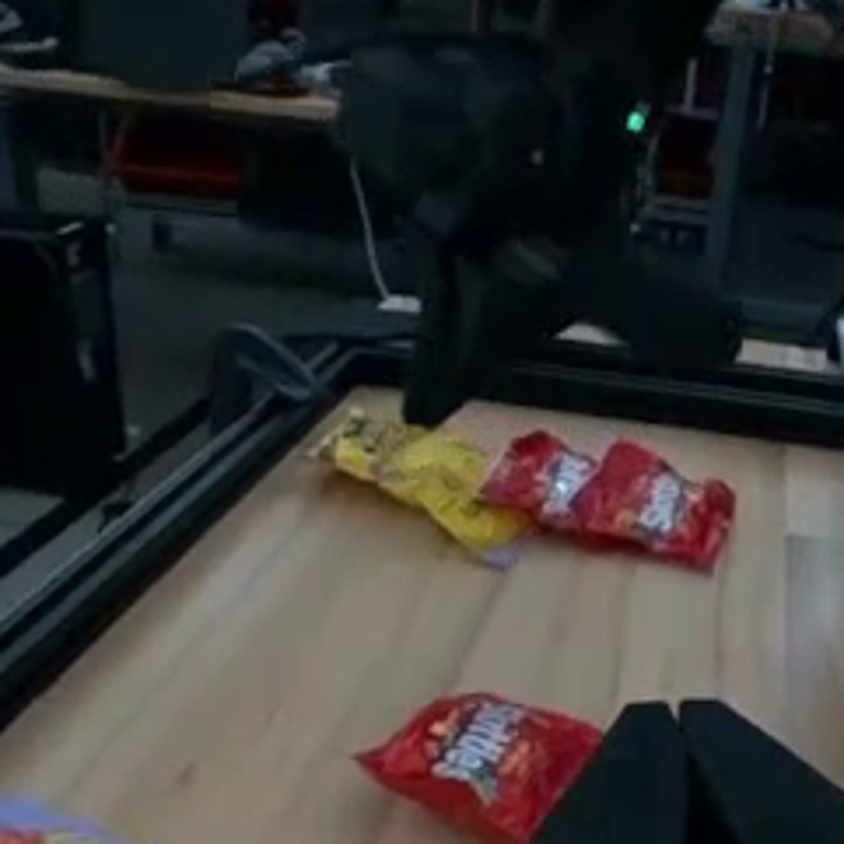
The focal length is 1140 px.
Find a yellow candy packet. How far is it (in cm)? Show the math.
Pixel: (411, 460)
Edges: (348, 421), (527, 531)
Apparent span = sqrt((527 - 348)^2 + (531 - 421)^2) = 210 px
Real span ≈ 10.0 cm
Depth = focal length * real span / apparent span = 1140 * 10.0 / 210 = 54.3 cm
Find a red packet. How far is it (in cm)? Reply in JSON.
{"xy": [488, 758], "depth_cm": 33.4}
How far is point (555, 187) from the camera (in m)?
0.381
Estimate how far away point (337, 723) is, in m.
0.377
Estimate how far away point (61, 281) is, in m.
2.163
